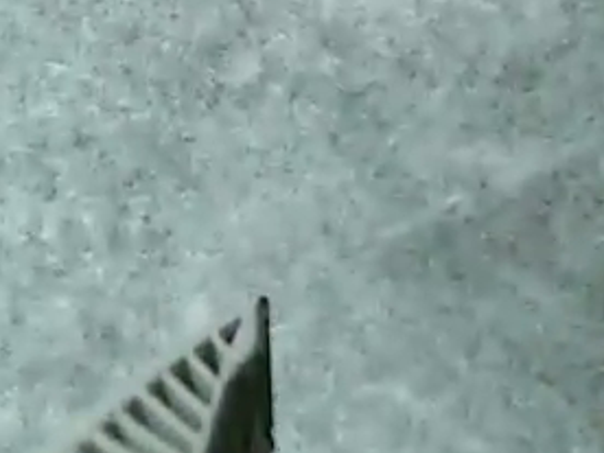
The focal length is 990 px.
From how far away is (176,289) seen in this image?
15.9 cm

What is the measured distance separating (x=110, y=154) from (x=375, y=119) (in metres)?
0.042

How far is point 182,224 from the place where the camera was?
158 mm

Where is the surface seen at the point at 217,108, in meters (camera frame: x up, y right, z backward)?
(0.019, -0.013, -0.156)

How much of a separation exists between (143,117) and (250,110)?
0.017 m

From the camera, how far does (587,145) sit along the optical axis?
15.4cm

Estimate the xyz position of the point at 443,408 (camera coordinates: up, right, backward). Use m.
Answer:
(-0.029, 0.023, -0.159)

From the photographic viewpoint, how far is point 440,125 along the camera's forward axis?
0.154 meters

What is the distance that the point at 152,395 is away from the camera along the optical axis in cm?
11.0

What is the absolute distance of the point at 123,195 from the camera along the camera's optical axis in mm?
158

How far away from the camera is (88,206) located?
0.518ft

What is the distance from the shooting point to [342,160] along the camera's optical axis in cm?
15.6

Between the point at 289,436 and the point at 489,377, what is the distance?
33 mm

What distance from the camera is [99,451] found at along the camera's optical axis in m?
0.101

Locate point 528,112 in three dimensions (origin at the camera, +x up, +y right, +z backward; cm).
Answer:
(1.8, 3.6, -15.3)

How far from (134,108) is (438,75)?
4.8cm

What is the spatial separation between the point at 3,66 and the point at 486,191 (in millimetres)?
78

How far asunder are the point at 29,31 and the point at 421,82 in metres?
0.061
